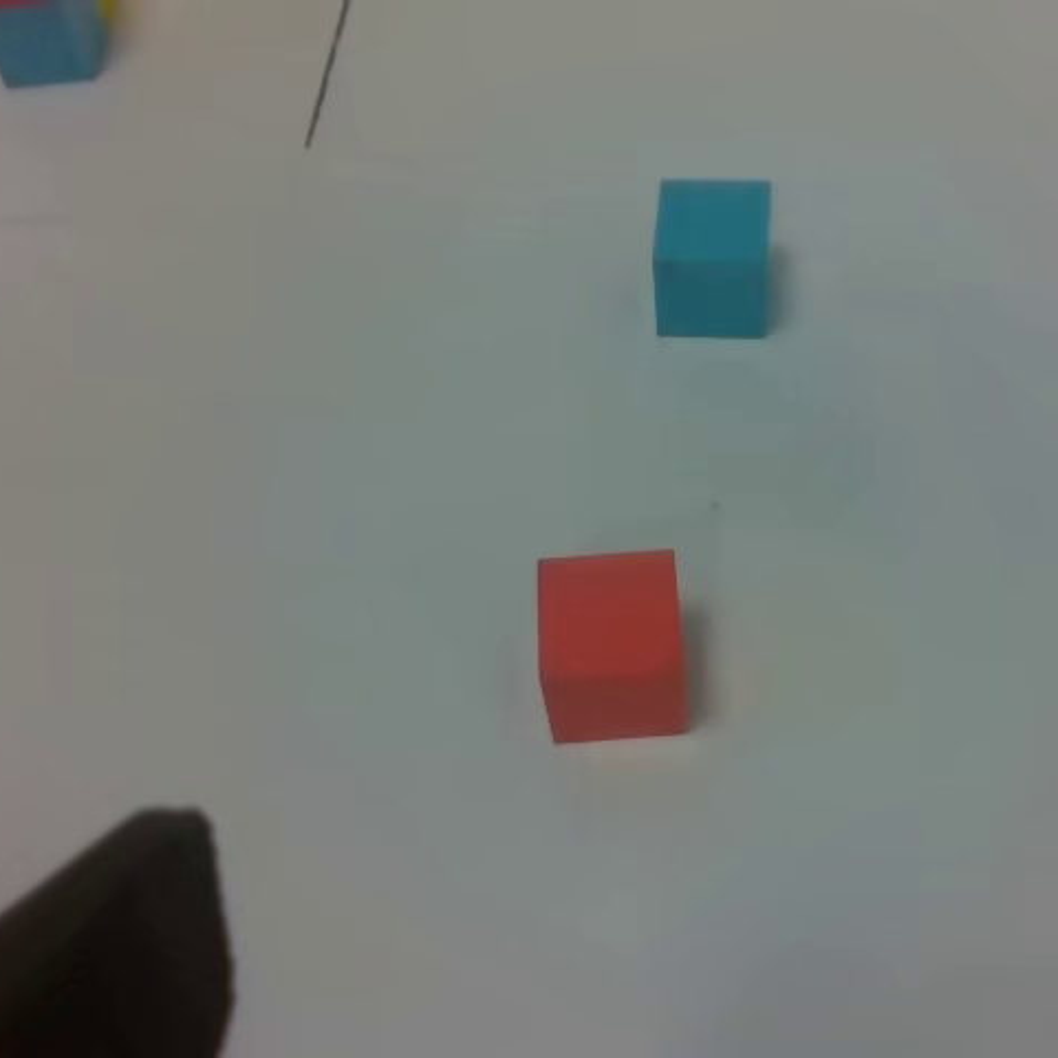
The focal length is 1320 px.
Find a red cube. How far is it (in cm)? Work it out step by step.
Location: (611, 644)
Endpoints: (604, 553), (618, 738)
Size in pixels = sqrt((618 - 604)**2 + (738 - 553)**2) = 186 px
Real size ~ 5.4 cm
Depth = focal length * real size / size in pixels = 1320 * 5.4 / 186 = 38.3 cm
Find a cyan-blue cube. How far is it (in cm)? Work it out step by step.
Location: (715, 258)
Endpoints: (713, 179), (713, 336)
Size in pixels = 336 - 179 = 157 px
Real size ~ 5.5 cm
Depth = focal length * real size / size in pixels = 1320 * 5.5 / 157 = 46.2 cm
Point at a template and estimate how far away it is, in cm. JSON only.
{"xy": [40, 40], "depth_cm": 58.8}
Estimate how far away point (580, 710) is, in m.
0.376
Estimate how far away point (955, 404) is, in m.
0.460
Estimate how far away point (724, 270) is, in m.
0.461
